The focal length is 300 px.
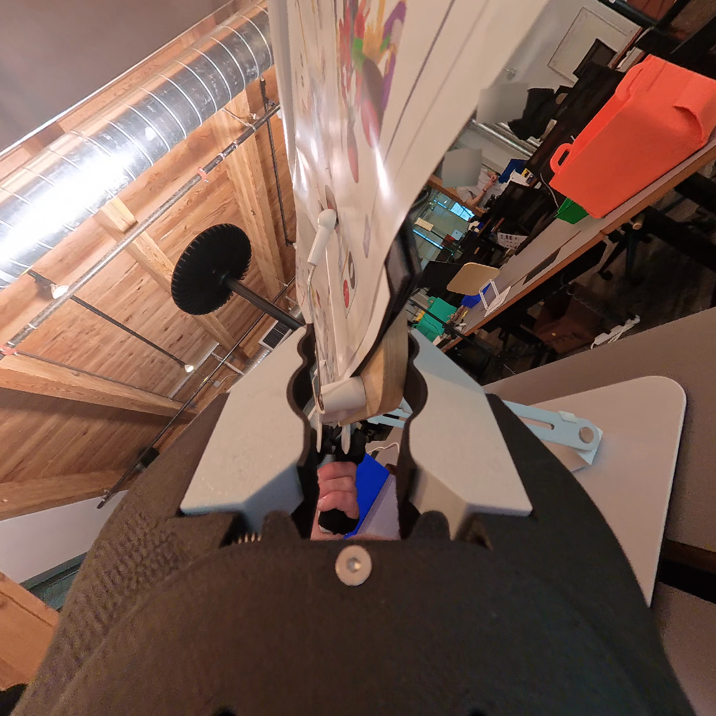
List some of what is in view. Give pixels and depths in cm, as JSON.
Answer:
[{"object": "clipped instruction sheet", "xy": [348, 162], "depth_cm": 9.8}, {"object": "wooden book stand", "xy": [387, 371], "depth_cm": 10.7}]

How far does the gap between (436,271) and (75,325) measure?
9.882ft

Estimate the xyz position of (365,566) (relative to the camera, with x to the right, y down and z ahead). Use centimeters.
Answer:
(0.1, 3.6, 5.1)

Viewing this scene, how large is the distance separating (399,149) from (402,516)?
43.4cm

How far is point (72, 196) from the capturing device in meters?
1.293

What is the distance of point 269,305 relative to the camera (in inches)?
47.46

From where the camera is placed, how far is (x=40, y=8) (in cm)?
98.1

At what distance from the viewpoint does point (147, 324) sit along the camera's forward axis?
10.895ft

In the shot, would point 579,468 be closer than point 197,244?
Yes

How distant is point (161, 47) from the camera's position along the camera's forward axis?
1.020m

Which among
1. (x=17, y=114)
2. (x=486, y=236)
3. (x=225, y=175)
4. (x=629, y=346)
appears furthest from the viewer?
(x=486, y=236)

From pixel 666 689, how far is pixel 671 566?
0.153m

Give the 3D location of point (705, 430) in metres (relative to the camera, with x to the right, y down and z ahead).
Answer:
(0.186, 0.039, 0.161)

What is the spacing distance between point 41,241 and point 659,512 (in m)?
1.961

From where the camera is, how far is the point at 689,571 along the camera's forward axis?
0.439ft

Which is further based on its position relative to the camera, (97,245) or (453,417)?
(97,245)

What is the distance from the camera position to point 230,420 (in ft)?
0.268

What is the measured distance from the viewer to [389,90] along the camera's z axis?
61 millimetres
